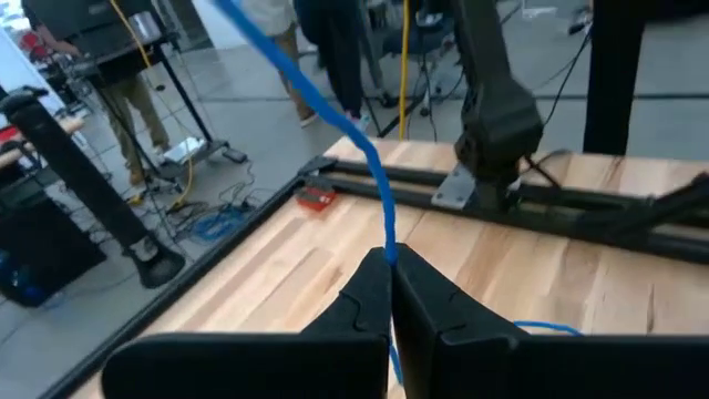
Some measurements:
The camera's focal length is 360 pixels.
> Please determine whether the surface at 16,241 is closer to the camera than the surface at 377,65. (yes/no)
Yes.
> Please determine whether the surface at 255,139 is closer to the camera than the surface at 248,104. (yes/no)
Yes.
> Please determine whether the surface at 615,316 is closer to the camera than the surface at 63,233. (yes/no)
Yes.
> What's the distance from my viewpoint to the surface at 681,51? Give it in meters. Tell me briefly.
Maybe 2.1 m.
